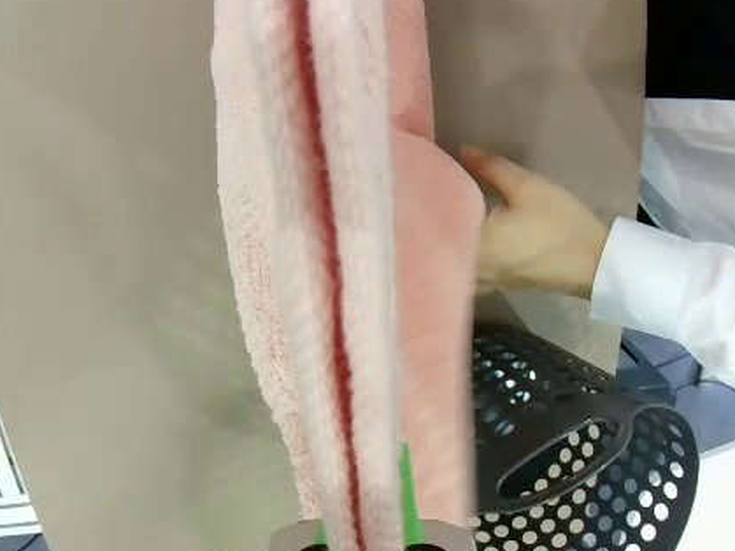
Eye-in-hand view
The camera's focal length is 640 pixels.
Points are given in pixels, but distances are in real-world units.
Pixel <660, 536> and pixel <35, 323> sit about 0.545 metres from each other.
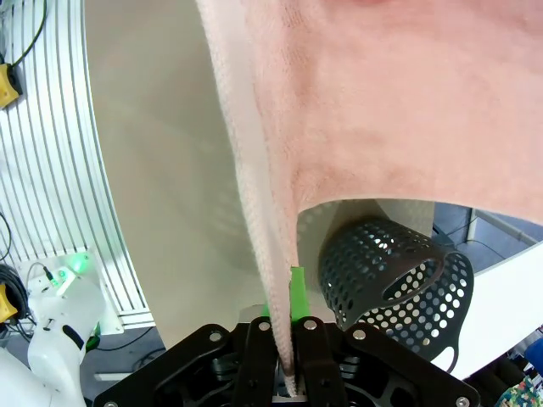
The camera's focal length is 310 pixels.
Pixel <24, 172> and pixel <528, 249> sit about 1.442 metres from each other.
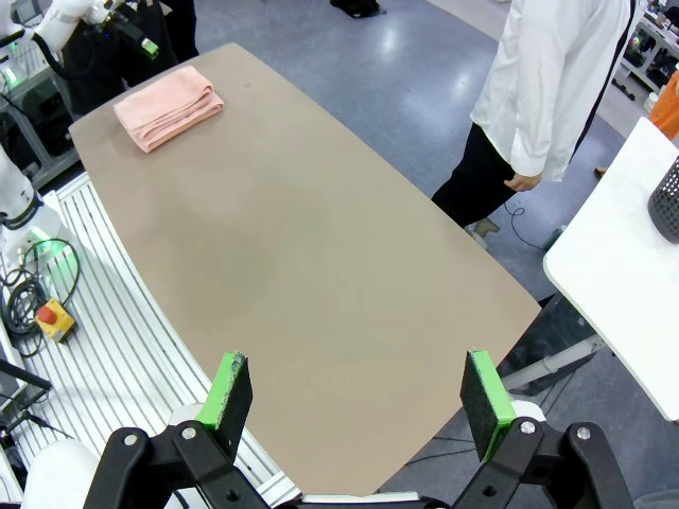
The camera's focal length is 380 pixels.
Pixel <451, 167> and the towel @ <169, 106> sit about 1.601 metres from each other.
